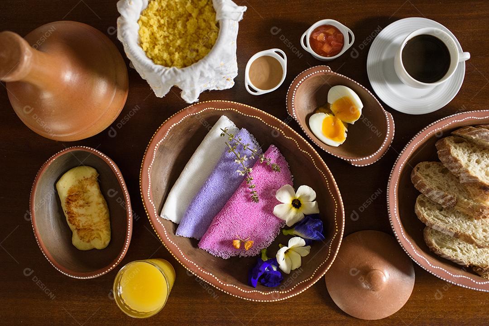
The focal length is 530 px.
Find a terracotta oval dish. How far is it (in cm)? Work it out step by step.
Position in the image: (266, 134)
Edge pixels: (160, 126), (325, 272)
Apparent size = sqrt((325 - 160)^2 + (272 - 126)^2) = 220 px
Real size ≈ 33.6 cm
Distance from the camera = focal length * real size / apparent size = 530 * 33.6 / 220 = 80.9 cm
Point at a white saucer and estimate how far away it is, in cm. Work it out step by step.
Position in the image: (393, 82)
Edge pixels: (379, 32), (434, 110)
Apparent size = sqrt((434 - 379)^2 + (110 - 32)^2) = 95 px
Real size ≈ 14.4 cm
Distance from the camera = focal length * real size / apparent size = 530 * 14.4 / 95 = 80.3 cm
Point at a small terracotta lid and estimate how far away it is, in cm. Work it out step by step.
Position in the image: (371, 276)
Edge pixels: (366, 318), (374, 231)
Apparent size = sqrt((374 - 366)^2 + (318 - 231)^2) = 87 px
Real size ≈ 13.4 cm
Distance from the camera = focal length * real size / apparent size = 530 * 13.4 / 87 = 81.6 cm
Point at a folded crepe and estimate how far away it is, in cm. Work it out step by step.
Position in the image: (216, 189)
Edge pixels: (185, 236), (251, 135)
Apparent size = sqrt((251 - 185)^2 + (236 - 135)^2) = 121 px
Real size ≈ 18.6 cm
Distance from the camera = focal length * real size / apparent size = 530 * 18.6 / 121 = 81.5 cm
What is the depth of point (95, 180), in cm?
82.8
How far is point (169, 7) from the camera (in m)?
0.710
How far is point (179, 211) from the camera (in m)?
0.822
